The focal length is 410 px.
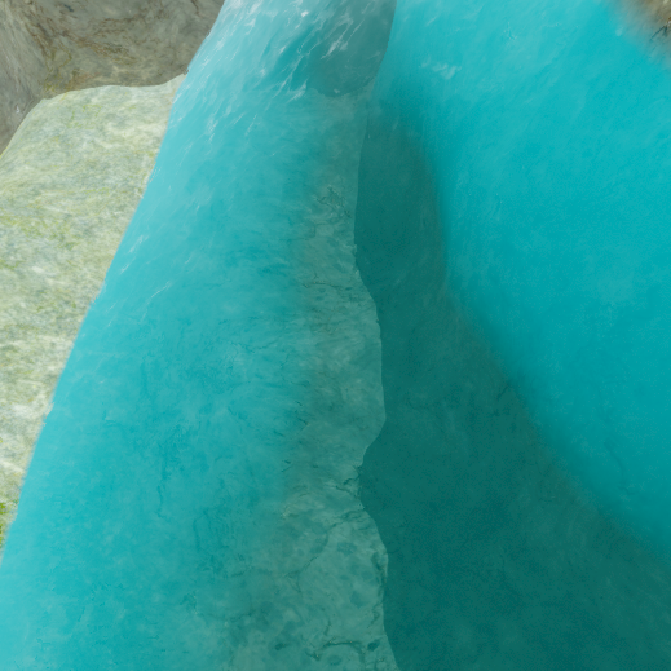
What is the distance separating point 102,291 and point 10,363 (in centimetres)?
353

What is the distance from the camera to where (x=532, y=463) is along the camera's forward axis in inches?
382

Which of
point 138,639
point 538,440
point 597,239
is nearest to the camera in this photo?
point 597,239

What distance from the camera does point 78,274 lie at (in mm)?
14347

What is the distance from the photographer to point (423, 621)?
38.7 ft

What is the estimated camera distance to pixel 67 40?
62.8 feet

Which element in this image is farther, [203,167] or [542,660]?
[203,167]

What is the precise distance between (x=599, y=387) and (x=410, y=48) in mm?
12364

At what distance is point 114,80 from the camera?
61.2ft

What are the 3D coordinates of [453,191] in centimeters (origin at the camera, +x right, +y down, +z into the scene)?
(298, -367, 1051)

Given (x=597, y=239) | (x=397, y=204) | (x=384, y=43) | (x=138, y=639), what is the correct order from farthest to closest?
1. (x=384, y=43)
2. (x=397, y=204)
3. (x=138, y=639)
4. (x=597, y=239)

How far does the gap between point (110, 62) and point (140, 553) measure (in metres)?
21.2

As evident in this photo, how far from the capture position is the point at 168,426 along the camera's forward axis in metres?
12.4

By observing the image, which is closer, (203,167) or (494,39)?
(494,39)

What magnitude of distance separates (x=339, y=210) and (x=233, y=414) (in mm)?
9579

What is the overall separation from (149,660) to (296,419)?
6851mm

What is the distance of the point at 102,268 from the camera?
1455 cm

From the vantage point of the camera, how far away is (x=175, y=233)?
15.1 meters

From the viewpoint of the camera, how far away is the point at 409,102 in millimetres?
14267

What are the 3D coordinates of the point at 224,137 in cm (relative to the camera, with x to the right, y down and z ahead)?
(-462, -821, 1682)

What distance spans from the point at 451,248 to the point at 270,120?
11.3m

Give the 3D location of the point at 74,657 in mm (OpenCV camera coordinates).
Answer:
(-6424, 7887, 10201)

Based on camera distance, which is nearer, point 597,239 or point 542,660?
point 597,239
